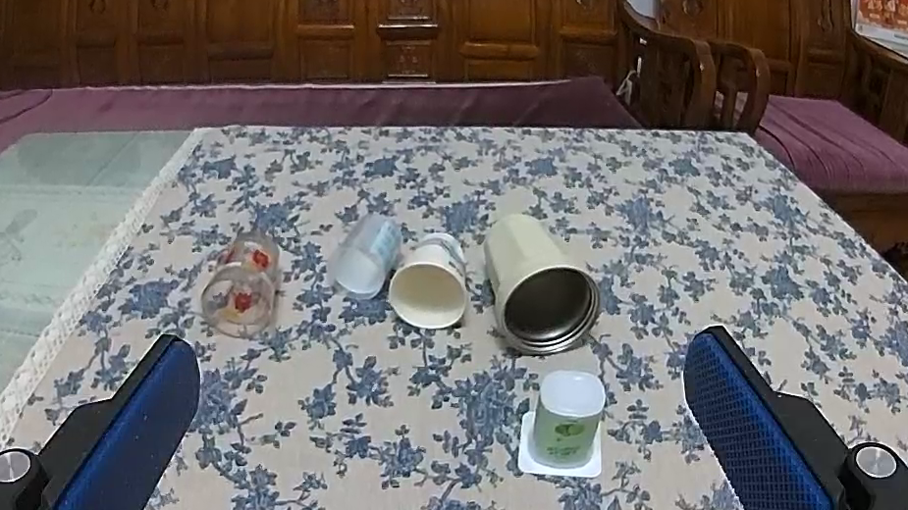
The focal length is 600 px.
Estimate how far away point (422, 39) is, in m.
1.60
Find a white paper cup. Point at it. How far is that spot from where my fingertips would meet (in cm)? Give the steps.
Where the fingertips would meet: pixel (442, 324), depth ~ 13.1 cm
White paper cup: pixel (430, 280), depth ~ 54.2 cm
Forward = object depth - fingertip depth = 54.2 - 13.1 = 41.1 cm
Right of the fingertips ~ -1.2 cm
Down from the fingertips ~ 6.9 cm
Distance = sqrt(forward**2 + right**2 + down**2) = sqrt(41.1**2 + (-1.2)**2 + 6.9**2) = 41.7 cm
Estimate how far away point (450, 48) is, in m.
1.61
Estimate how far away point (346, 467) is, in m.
0.40
